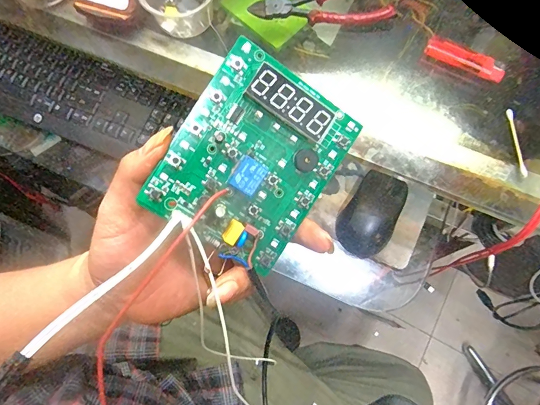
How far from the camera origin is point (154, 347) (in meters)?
0.468

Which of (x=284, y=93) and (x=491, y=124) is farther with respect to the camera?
(x=491, y=124)

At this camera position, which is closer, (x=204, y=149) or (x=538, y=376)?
(x=204, y=149)

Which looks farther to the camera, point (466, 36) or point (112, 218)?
point (466, 36)

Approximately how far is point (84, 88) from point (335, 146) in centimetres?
42.7

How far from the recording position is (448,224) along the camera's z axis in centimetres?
49.1

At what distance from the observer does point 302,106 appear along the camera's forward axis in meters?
0.215

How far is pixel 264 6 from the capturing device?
0.413m

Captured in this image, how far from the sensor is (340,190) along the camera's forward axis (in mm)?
489

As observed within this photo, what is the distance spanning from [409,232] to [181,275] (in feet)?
1.017

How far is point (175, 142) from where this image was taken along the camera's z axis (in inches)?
8.57

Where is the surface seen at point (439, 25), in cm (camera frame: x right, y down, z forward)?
(22.3, -23.3, 50.0)

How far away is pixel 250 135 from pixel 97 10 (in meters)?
0.296

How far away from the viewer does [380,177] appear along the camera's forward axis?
0.448 metres

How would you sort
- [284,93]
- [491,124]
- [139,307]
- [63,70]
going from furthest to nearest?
[63,70], [491,124], [139,307], [284,93]

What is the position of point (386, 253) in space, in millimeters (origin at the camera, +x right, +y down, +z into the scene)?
(142, 63, 464)

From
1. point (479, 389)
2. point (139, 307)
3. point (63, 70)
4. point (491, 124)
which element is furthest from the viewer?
point (479, 389)

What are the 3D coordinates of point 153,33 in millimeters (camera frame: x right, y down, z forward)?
(-129, -186, 419)

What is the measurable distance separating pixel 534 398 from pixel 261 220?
133.0 cm

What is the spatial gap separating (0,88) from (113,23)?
0.863 feet

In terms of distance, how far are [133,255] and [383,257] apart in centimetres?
31.7

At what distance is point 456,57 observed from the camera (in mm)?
393

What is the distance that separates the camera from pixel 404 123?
2.283 feet
